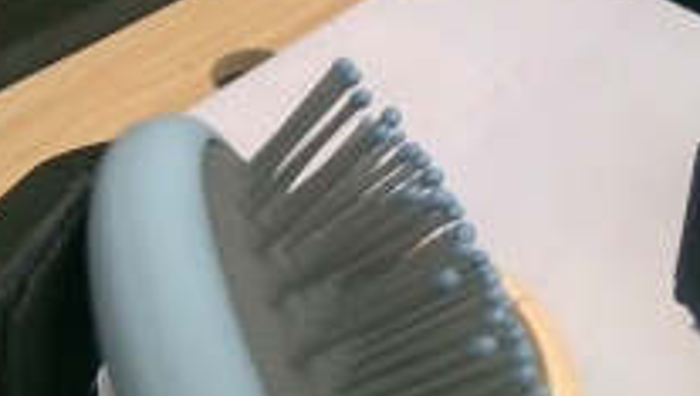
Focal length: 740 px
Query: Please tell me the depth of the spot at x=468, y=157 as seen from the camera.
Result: 37.8 centimeters
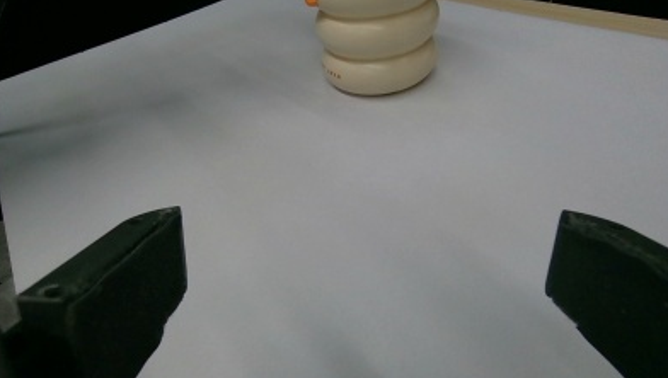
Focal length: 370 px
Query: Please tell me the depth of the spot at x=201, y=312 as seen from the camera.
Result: 19.5 centimeters
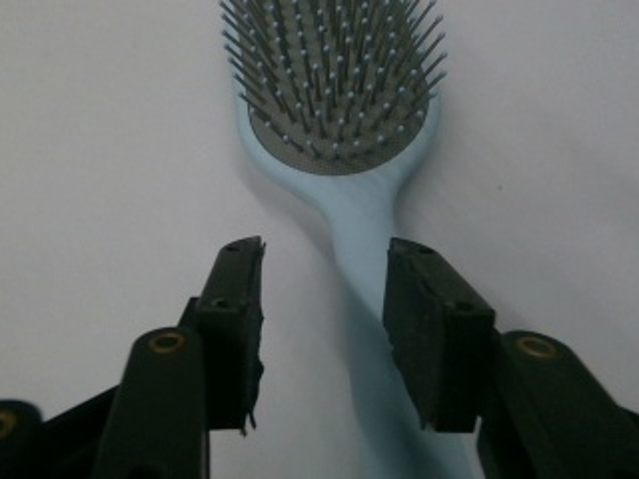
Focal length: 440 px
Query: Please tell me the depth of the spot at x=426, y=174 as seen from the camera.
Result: 16.2 centimeters
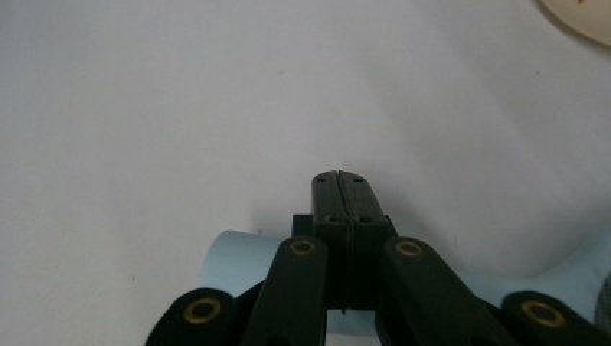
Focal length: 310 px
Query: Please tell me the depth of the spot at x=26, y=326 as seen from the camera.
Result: 14.0 centimeters
